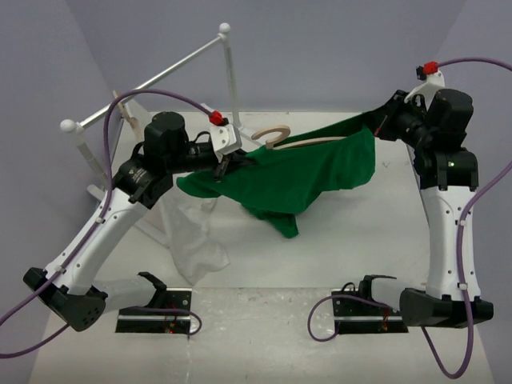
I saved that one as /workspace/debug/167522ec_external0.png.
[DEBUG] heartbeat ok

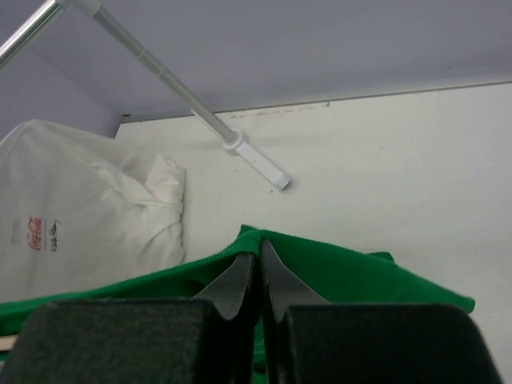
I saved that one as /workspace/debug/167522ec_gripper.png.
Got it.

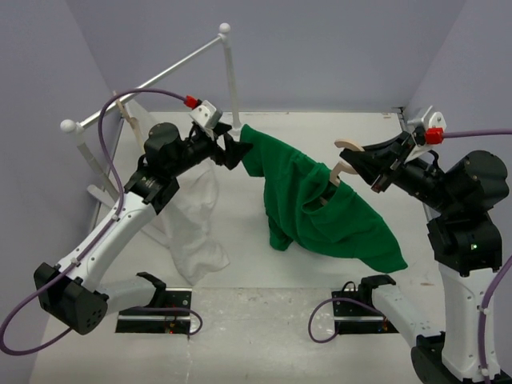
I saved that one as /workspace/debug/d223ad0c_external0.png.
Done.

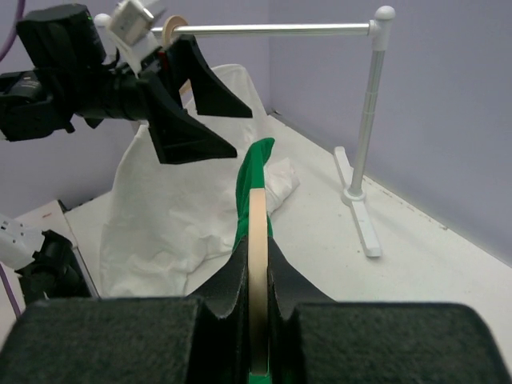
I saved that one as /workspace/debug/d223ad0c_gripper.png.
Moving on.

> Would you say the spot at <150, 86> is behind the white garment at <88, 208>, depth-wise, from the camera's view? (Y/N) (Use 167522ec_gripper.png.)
Y.
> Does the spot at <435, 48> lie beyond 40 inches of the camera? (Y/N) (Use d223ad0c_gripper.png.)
N.
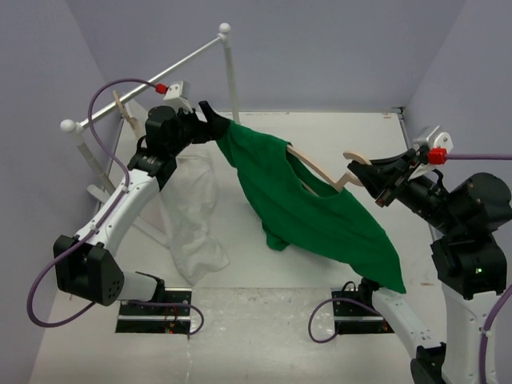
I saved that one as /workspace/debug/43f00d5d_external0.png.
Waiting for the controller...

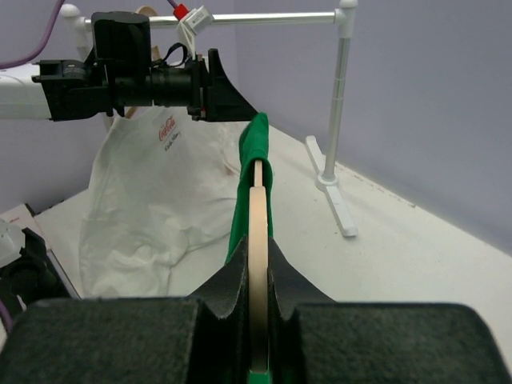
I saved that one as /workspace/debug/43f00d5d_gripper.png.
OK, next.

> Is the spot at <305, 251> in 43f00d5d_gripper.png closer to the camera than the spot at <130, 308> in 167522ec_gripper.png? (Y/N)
N.
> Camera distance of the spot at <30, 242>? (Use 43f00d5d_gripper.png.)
Approx. 21.4 inches.
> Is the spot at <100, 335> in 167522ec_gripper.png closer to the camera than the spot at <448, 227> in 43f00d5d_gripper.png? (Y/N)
Y.
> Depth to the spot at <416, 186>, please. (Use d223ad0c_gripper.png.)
Approx. 31.1 inches.
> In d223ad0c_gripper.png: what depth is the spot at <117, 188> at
Approx. 20.6 inches.
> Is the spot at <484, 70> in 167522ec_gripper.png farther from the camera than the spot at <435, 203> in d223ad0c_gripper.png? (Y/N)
N.
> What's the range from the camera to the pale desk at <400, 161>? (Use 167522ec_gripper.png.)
Approx. 21.5 inches.
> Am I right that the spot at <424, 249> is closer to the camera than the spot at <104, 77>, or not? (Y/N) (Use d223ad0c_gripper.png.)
N.
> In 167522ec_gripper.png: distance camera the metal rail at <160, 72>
Approx. 20.1 inches.
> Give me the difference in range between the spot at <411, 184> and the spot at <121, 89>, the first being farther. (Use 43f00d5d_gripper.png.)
Approx. 15.1 inches.
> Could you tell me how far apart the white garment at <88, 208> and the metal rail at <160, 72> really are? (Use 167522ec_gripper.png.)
Approx. 13.3 inches.
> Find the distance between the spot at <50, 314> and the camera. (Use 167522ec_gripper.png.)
Approx. 1.3 inches.
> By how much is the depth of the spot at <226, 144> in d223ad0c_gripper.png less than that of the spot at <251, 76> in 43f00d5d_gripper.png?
27.6 inches.
